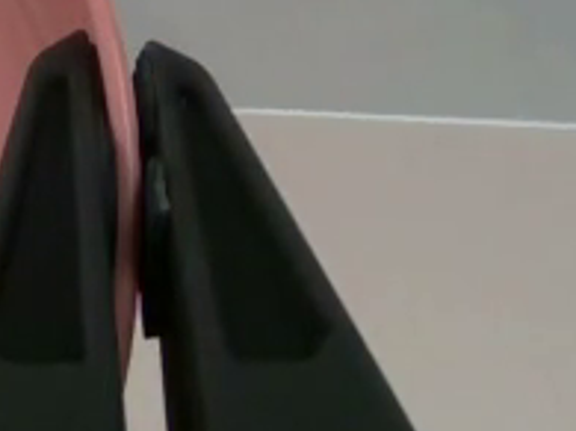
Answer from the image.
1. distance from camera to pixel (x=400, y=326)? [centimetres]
Pixel (x=400, y=326) sits about 59.6 centimetres away.
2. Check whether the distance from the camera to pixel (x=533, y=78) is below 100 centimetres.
Yes.
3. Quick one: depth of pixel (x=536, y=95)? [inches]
Roughly 30.2 inches from the viewpoint.
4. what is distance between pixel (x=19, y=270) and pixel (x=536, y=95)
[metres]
Around 0.718 metres, point to point.
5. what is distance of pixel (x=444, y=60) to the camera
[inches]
It's roughly 30.3 inches from the lens.
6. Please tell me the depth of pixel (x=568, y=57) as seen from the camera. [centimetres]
Depth: 74.4 centimetres.
